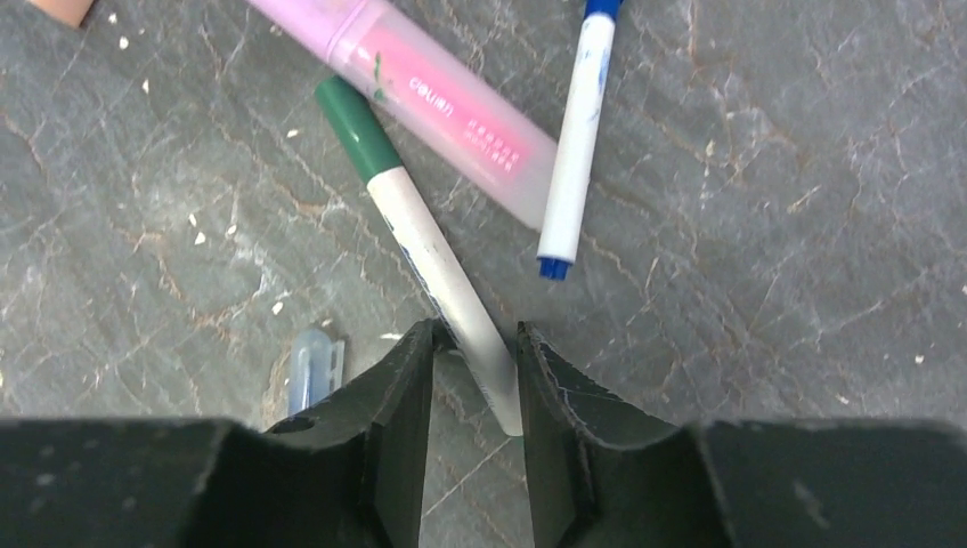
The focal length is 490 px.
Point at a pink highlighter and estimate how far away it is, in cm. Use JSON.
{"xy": [357, 33], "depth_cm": 12.8}
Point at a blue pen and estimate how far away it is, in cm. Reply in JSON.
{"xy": [585, 94], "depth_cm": 13.6}
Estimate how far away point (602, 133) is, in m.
0.15
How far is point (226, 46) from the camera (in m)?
0.14
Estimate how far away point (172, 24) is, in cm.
14.4
